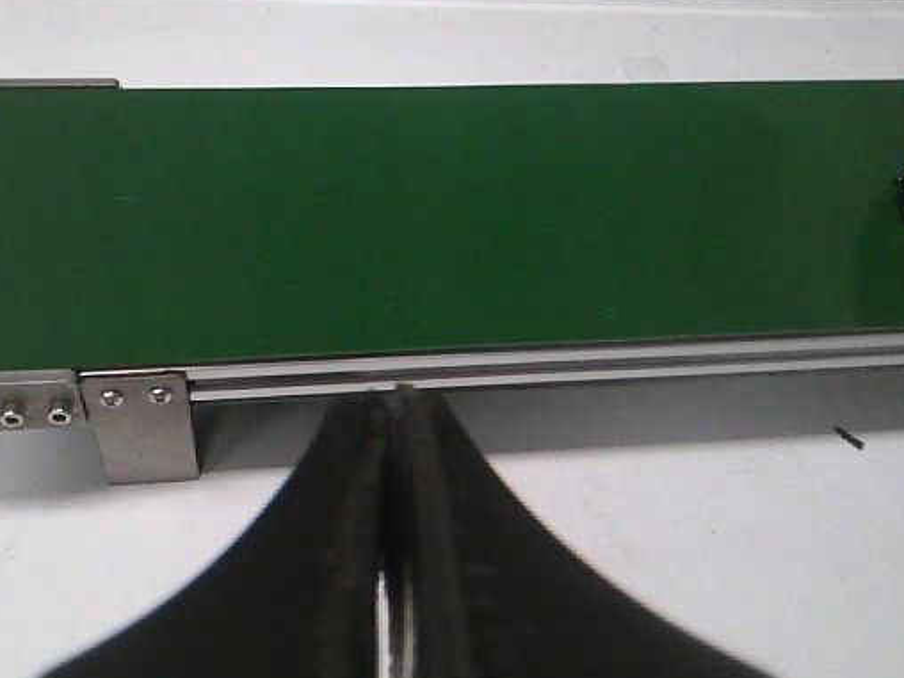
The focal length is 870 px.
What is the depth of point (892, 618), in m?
0.320
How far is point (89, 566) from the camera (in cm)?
31.2
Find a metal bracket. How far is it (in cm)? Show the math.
Position in the image: (137, 408)
Edges: (97, 433), (190, 420)
Size in pixels = sqrt((190 - 97)^2 + (433 - 420)^2) = 94 px
Real size: about 3.2 cm
Distance from the camera = focal length * real size / size in pixels = 870 * 3.2 / 94 = 29.6 cm
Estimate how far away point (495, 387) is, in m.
0.317
